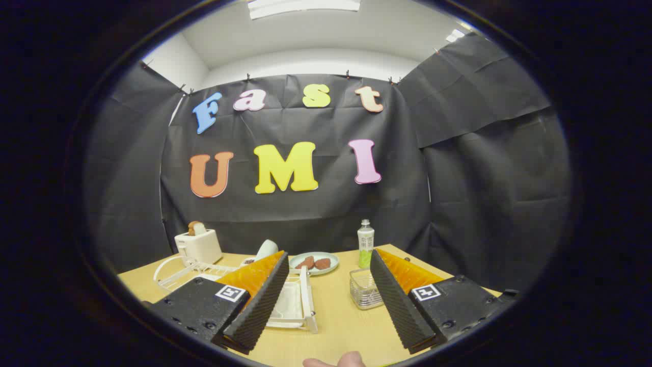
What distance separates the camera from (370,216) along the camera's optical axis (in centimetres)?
90.1

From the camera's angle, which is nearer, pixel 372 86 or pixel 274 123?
pixel 274 123

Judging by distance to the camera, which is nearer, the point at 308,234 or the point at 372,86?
the point at 308,234

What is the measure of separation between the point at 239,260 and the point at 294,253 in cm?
30.1

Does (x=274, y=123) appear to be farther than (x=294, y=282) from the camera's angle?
Yes

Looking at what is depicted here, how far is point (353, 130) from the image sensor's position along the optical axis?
951 mm

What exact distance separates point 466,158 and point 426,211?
480 millimetres

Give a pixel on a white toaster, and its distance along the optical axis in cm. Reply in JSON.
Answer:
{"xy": [198, 245], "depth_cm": 44.2}

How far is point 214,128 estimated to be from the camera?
0.78 meters

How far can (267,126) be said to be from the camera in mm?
846

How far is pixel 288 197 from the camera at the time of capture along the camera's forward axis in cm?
83.3

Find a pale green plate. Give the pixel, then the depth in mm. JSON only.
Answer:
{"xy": [333, 264], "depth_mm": 565}

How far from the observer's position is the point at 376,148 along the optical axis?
94.5 centimetres

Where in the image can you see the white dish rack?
(304, 298)

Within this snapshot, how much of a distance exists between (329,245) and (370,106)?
104.1 cm

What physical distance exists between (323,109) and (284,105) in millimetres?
252

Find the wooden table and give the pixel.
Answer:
(336, 321)

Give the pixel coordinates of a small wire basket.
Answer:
(364, 289)

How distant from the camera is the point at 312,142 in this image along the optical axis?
0.89 meters

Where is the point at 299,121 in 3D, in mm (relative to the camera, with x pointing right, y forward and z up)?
(-186, 885, 448)

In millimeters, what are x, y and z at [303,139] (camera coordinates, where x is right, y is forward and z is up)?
(-154, 879, 308)

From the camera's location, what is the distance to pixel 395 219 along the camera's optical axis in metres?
0.93

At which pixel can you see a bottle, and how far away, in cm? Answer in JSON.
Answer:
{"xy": [365, 243], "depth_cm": 54.4}
